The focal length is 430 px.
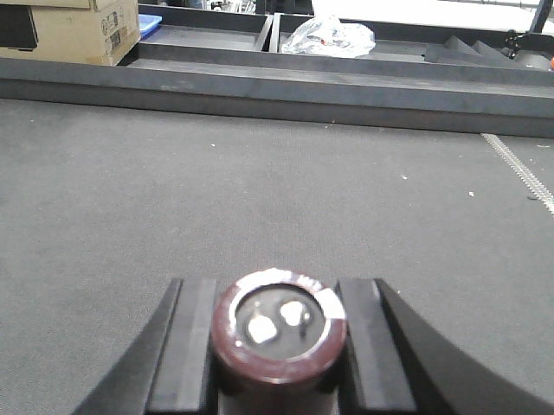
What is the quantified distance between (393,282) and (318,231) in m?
0.109

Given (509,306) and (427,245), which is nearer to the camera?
(509,306)

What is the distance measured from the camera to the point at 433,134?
0.777 m

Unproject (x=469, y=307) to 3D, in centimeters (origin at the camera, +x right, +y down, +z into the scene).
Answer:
(19.8, 11.5, 44.3)

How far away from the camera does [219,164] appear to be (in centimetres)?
64.4

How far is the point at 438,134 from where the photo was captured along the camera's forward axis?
779 mm

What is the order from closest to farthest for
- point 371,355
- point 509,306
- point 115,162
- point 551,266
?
point 371,355 → point 509,306 → point 551,266 → point 115,162

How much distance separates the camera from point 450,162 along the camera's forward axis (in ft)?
2.281

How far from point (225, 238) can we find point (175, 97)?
36.6 cm

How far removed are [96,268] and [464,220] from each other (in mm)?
452

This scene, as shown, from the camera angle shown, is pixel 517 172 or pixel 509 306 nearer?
pixel 509 306

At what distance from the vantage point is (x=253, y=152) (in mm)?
681

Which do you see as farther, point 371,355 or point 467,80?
point 467,80

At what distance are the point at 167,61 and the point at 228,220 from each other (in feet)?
1.965

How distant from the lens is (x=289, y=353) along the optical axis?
0.087 m

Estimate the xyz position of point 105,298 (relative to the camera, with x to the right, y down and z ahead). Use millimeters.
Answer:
(-166, 101, 421)

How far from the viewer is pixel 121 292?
0.429m

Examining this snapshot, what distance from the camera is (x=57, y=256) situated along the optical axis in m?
0.466

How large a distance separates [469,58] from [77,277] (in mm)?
1296

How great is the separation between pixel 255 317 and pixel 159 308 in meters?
0.024

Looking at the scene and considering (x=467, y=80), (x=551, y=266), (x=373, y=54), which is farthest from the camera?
(x=373, y=54)

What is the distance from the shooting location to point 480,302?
45.0 centimetres

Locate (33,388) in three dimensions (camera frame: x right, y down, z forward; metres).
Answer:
(-0.192, 0.153, 0.342)
